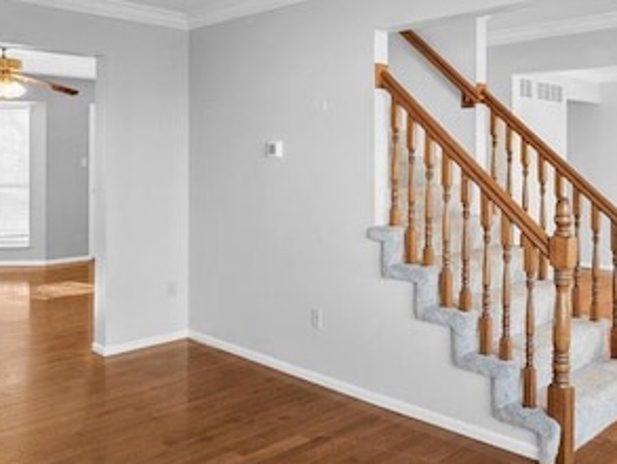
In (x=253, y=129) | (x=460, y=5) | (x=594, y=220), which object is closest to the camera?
(x=460, y=5)

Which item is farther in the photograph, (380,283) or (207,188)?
(207,188)

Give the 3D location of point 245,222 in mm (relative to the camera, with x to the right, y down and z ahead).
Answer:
(-446, -85, 4889)

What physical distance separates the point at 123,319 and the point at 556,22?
4.25 metres

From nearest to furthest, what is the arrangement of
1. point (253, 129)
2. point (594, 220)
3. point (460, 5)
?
point (460, 5), point (594, 220), point (253, 129)

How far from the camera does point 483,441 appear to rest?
3.44 metres

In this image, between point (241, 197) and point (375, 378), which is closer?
point (375, 378)

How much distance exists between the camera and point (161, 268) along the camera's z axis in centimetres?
534

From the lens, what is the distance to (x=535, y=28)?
559 cm

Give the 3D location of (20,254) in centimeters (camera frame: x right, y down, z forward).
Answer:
(-393, 26, 952)

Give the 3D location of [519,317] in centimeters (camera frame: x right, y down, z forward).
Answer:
(119, 47, 372)

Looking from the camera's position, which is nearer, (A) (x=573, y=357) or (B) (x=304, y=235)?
(A) (x=573, y=357)

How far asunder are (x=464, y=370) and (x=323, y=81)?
1.96 metres

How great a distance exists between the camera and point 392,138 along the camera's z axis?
12.8 ft

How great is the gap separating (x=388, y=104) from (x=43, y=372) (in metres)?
2.94

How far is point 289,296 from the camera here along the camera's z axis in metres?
4.57

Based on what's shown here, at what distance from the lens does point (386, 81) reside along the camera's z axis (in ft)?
12.7

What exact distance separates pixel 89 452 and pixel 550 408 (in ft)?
7.35

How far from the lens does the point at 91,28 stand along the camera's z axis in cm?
479

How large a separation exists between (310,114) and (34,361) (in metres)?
2.65

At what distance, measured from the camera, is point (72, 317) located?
20.9 ft

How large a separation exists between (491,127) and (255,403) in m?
2.44

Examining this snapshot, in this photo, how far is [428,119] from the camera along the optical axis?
3.64m
